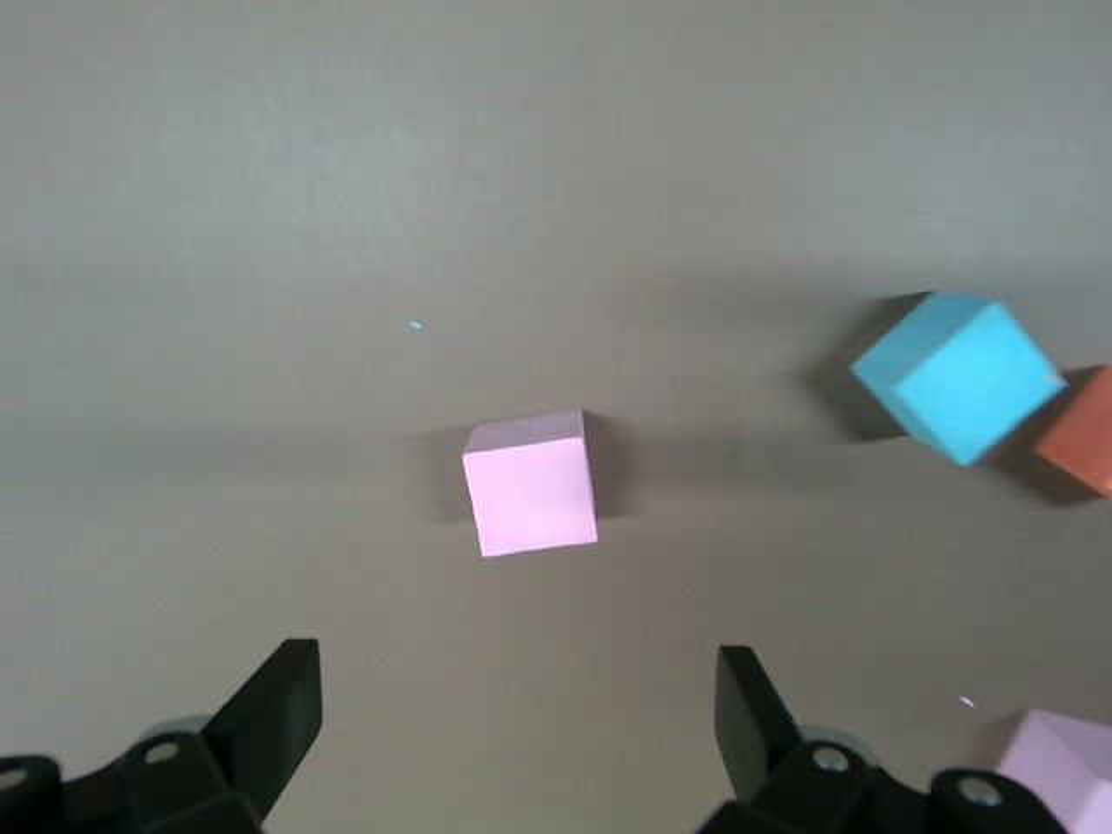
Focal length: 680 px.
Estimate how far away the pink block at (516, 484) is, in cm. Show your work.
Actual size ≈ 6.2 cm
Opposite edges: (470, 491), (589, 475)
Apparent size = √((589 − 470)² + (491 − 475)²) = 120 px
Depth = focal length × actual size ÷ apparent size = 680 × 6.2 ÷ 120 = 35.1 cm
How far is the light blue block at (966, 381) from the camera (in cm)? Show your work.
Actual size ≈ 7.9 cm
Opposite edges: (907, 316), (1010, 430)
Apparent size = √((1010 − 907)² + (430 − 316)²) = 154 px
Depth = focal length × actual size ÷ apparent size = 680 × 7.9 ÷ 154 = 34.9 cm
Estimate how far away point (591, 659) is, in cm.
44.5
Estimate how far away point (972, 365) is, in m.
0.33
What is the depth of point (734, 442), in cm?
40.3
